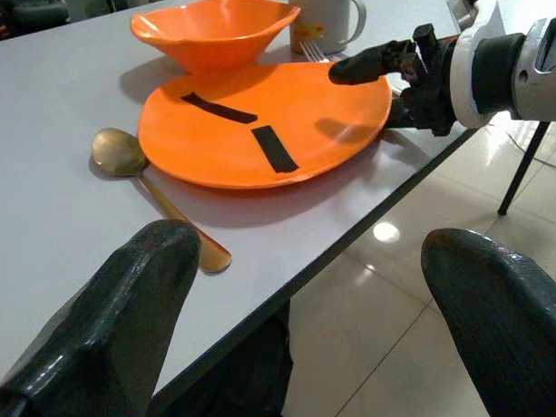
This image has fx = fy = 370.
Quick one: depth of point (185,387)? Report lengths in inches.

~7 in.

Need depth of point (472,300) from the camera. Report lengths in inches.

~3 in.

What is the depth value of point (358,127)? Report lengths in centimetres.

~30 cm.

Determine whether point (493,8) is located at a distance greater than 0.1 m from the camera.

Yes.

